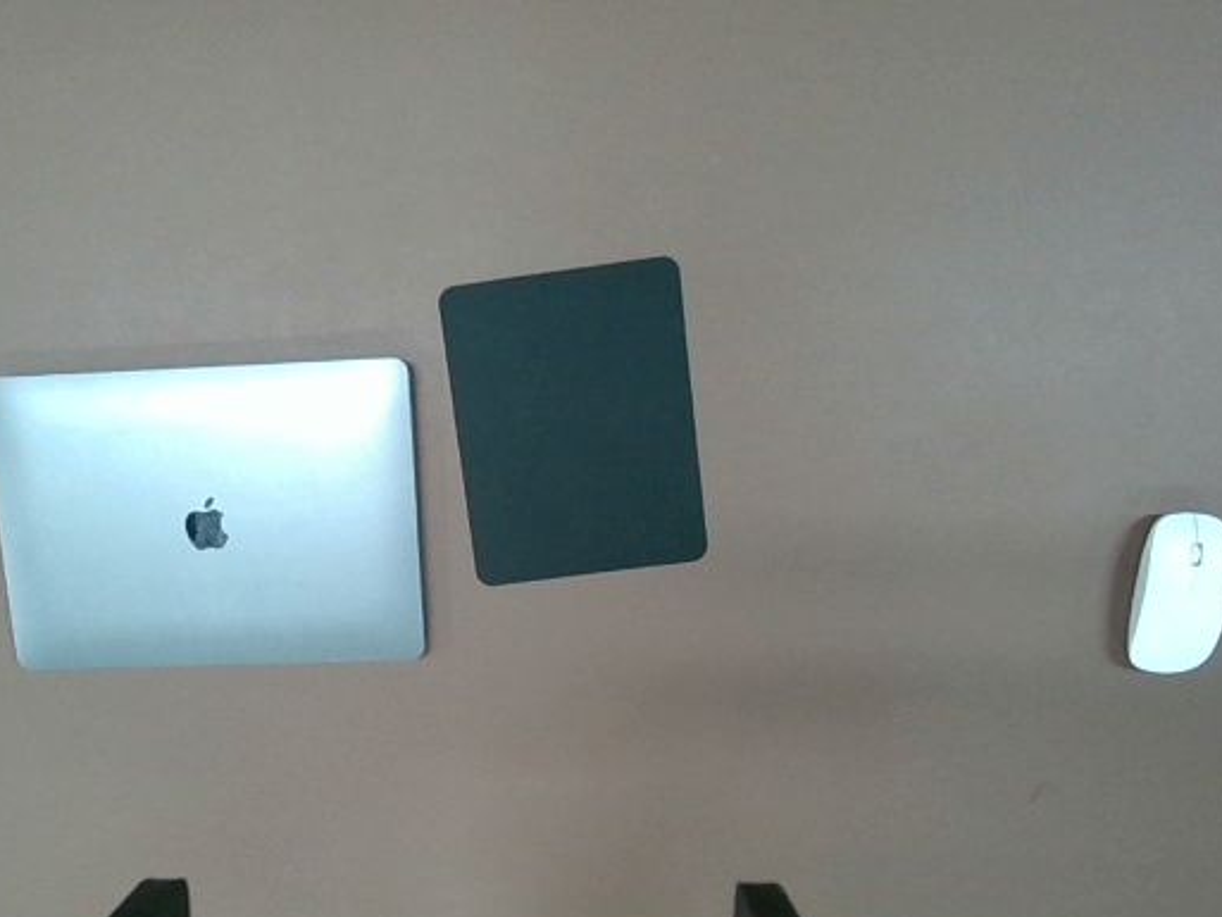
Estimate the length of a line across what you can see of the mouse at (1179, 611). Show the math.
Real size ≈ 11.2 cm
Edge pixels: (1169, 672), (1196, 512)
Size in the image = √((1196 - 1169)² + (672 - 512)²) = 162 px
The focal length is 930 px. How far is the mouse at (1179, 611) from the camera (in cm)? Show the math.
Depth = focal length × real size / size in the image = 930 × 11.2 / 162 = 64.3 cm
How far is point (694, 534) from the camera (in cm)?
65.0
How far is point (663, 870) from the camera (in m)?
0.695
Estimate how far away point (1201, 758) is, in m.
0.668
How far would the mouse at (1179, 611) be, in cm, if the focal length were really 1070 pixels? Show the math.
Depth = focal length × real size / size in the image = 1070 × 11.2 / 162 = 74.0 cm
